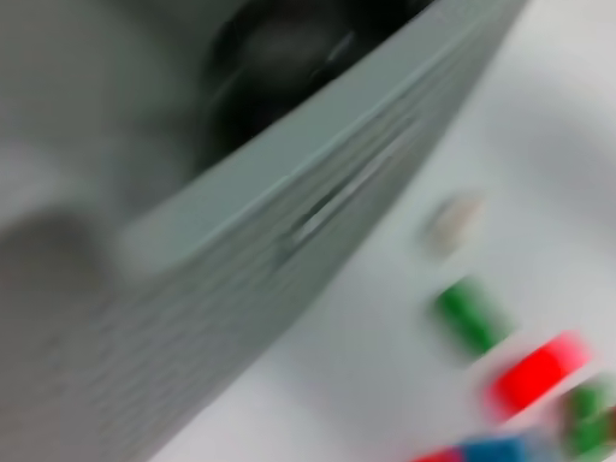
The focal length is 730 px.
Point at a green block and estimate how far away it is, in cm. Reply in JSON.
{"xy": [478, 324], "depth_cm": 33.1}
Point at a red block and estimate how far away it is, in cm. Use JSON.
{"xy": [555, 360], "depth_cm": 33.7}
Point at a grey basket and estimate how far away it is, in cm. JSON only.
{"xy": [98, 329], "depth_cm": 13.9}
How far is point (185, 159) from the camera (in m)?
0.334
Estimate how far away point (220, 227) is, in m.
0.132
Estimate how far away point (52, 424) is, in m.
0.157
